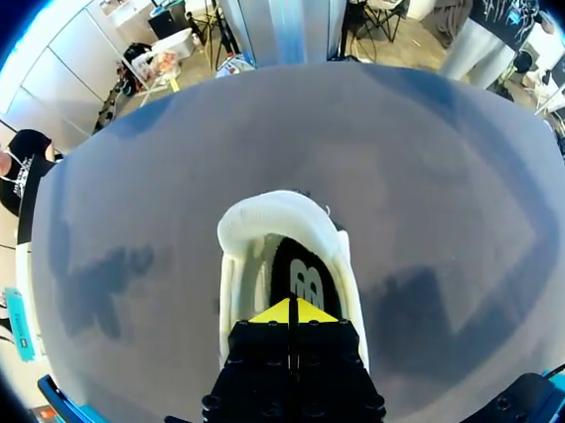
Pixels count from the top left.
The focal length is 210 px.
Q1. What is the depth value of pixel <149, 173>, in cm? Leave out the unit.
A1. 23.0

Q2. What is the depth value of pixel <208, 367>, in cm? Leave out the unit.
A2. 16.6

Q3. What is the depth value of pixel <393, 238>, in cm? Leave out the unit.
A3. 17.6

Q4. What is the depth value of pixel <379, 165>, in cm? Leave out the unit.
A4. 19.4

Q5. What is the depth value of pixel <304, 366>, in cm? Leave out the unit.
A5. 6.0

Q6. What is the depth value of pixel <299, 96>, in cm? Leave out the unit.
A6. 22.6

